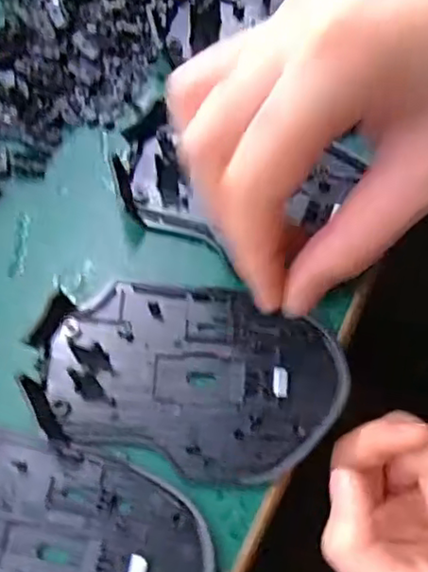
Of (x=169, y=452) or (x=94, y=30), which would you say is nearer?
(x=169, y=452)

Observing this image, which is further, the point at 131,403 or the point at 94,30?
the point at 94,30

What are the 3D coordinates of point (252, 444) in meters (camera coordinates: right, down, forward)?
(0.014, 0.058, 0.228)

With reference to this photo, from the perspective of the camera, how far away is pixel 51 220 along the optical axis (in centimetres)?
27.3

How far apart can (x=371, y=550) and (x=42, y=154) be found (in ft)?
0.683

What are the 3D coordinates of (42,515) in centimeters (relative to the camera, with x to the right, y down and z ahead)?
(-6.0, 8.1, 21.8)

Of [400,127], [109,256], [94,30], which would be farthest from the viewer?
[94,30]

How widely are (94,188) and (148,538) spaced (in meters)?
0.147

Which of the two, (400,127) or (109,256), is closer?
(400,127)

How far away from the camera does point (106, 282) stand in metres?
0.260

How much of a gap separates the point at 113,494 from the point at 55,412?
0.123 ft

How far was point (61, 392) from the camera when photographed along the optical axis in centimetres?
23.6

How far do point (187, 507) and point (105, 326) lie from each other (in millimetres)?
76

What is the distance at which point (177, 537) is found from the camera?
0.213 m

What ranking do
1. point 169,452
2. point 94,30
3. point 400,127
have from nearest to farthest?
point 400,127
point 169,452
point 94,30

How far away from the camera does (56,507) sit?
21.9 centimetres

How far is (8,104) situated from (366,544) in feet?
0.763

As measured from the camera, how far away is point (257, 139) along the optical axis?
0.180 m

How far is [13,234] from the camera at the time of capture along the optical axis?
27.0cm

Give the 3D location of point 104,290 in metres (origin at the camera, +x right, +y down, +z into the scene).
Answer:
(-0.044, 0.003, 0.258)

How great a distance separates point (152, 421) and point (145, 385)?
1.4 centimetres

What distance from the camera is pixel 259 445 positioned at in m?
0.228

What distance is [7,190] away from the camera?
0.914 ft
